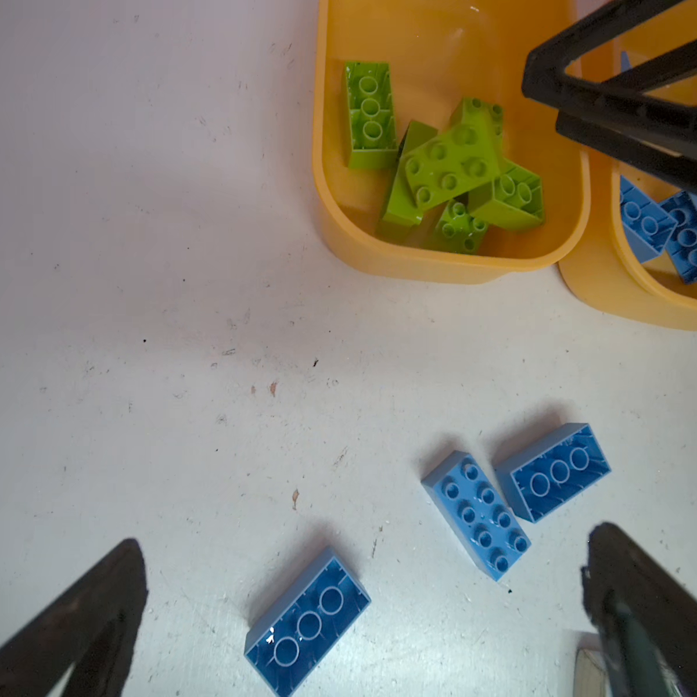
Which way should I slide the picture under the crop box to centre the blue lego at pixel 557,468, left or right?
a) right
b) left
b)
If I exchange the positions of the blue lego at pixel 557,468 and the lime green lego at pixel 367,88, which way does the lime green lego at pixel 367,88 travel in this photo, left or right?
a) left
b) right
b)
